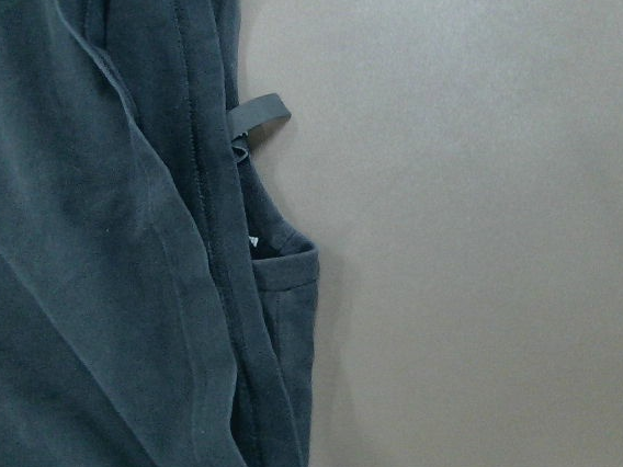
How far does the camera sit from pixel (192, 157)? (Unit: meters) 0.264
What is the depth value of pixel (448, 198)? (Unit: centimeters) 24.7
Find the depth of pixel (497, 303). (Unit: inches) 9.2
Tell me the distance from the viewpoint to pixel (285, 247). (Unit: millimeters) 252
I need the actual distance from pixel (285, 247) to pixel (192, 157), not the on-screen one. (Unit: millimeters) 69
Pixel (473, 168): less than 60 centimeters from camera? yes
